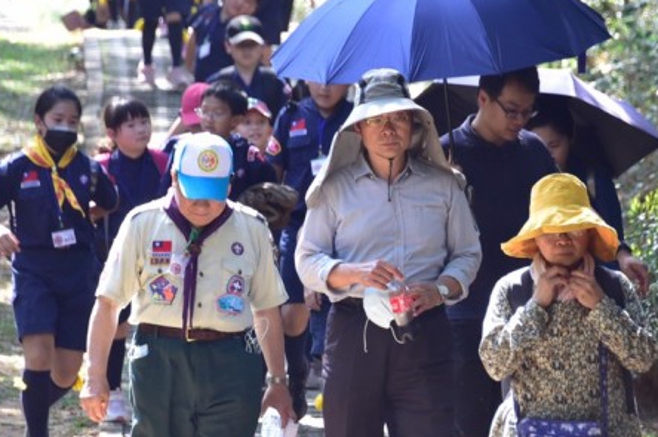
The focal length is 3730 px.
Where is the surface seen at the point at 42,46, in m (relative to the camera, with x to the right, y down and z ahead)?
(-3.76, -2.26, 49.02)

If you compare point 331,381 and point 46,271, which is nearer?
point 331,381

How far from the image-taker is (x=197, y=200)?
13720mm

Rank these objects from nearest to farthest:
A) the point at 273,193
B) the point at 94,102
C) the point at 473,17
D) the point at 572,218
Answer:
the point at 572,218 → the point at 473,17 → the point at 273,193 → the point at 94,102

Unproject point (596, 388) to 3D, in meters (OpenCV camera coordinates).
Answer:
(0.90, 0.57, 12.53)

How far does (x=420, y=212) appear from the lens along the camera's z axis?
13732mm

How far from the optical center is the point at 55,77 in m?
42.7

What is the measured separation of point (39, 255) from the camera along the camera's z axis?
1854cm

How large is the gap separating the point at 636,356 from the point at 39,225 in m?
6.54

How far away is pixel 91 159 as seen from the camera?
62.8 feet

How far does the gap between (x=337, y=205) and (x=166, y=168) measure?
17.8ft

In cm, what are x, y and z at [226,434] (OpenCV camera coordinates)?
(-38, 80, 1386)

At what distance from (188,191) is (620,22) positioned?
11606 mm

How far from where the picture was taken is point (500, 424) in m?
12.9

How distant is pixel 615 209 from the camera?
1567 centimetres

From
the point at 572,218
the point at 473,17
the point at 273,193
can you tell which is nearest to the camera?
the point at 572,218

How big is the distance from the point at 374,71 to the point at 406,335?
1.03m

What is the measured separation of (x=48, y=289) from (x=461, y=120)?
2.33 metres

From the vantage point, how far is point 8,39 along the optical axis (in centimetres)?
4959

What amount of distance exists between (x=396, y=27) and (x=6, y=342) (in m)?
11.5

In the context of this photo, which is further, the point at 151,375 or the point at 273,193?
the point at 273,193

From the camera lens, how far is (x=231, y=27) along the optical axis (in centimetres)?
2331

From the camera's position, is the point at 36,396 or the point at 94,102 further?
the point at 94,102
